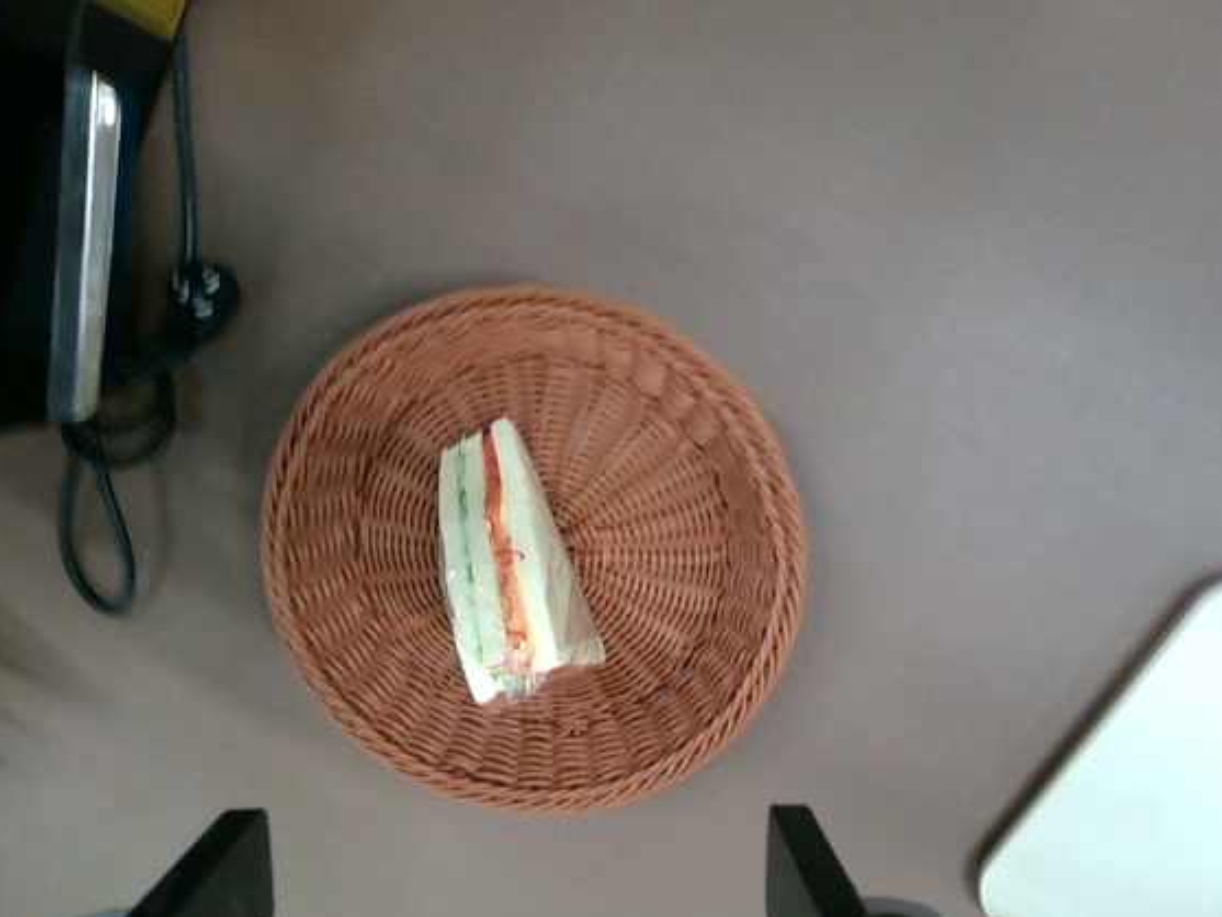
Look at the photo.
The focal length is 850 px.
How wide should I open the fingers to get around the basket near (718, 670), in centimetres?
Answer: approx. 28.9 cm
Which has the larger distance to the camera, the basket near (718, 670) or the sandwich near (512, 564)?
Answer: the basket
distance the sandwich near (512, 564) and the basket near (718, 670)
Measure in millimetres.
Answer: approx. 143 mm
